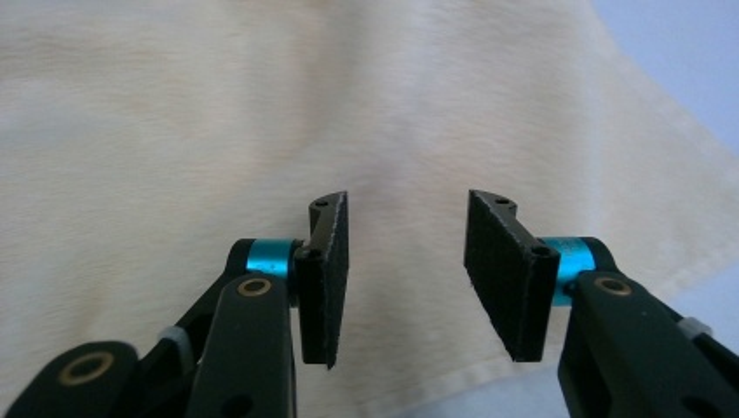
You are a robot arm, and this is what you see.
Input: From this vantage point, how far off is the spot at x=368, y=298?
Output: 0.136 meters
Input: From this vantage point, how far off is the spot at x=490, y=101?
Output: 0.180 meters
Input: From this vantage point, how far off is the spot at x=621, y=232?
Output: 0.157 meters
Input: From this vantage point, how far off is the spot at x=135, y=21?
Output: 0.189 meters
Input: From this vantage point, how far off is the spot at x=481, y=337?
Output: 0.133 meters
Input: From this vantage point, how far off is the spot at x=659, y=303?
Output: 0.067 meters
